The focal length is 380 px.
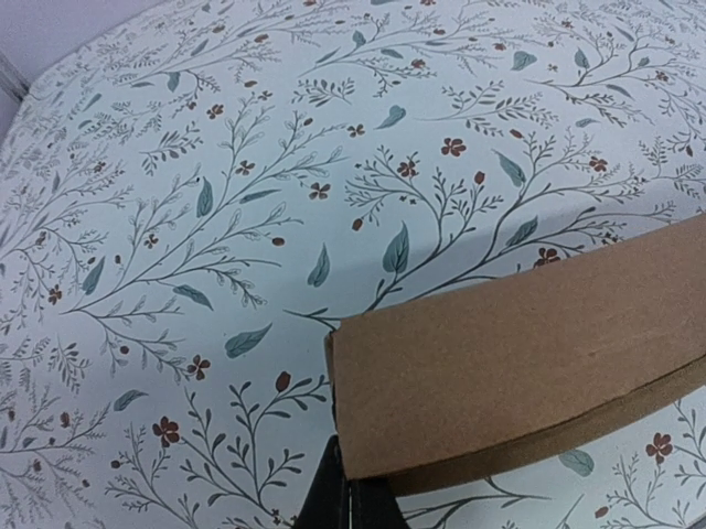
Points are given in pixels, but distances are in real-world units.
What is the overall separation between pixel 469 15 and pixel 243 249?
0.297 meters

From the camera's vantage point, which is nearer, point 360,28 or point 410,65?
point 410,65

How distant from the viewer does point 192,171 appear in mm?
266

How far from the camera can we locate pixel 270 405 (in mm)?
190

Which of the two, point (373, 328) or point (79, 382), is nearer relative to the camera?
point (373, 328)

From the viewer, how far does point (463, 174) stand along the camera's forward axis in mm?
226

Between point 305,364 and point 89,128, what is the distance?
35.2 cm

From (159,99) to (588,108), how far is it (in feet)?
1.255

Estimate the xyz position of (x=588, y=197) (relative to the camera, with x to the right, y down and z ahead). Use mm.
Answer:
(153, -39, 206)

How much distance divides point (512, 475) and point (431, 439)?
127mm

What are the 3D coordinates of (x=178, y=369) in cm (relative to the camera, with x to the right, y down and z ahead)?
(-10.4, 6.7, 20.6)

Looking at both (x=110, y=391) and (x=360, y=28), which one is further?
(x=360, y=28)

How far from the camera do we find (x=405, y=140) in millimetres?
244

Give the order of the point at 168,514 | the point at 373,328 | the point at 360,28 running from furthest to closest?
the point at 360,28
the point at 168,514
the point at 373,328

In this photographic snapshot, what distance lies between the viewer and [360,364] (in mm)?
96

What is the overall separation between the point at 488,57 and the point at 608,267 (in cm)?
24.4

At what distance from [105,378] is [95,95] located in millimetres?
346

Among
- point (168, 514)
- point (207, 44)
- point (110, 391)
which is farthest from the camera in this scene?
point (207, 44)

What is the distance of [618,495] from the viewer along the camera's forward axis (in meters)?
0.137

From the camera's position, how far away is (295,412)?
0.612 ft

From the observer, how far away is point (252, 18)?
13.73 inches

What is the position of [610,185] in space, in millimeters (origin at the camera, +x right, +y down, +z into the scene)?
(174, -49, 206)

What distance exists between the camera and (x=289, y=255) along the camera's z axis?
22.3 centimetres
